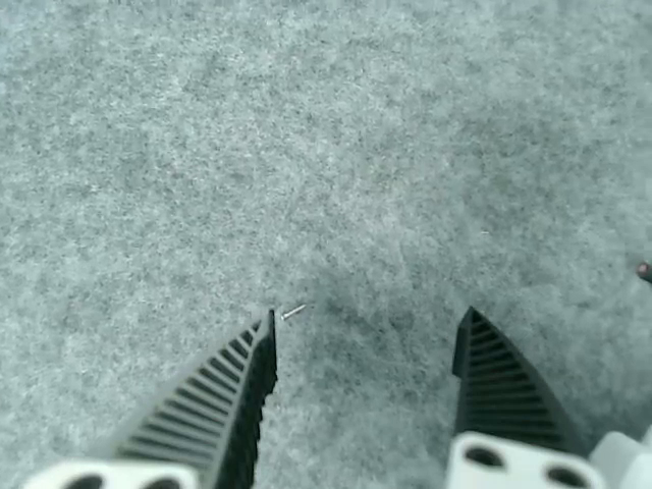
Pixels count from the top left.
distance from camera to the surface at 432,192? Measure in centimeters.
13.9 cm.
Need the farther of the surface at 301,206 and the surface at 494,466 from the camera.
The surface at 301,206.
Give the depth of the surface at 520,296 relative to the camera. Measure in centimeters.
13.8 cm.
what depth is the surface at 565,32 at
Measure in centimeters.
14.4 cm.
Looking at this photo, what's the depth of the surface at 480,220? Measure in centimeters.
13.9 cm.
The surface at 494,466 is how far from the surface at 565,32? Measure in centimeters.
13.1 cm.
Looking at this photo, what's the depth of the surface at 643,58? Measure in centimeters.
14.2 cm.
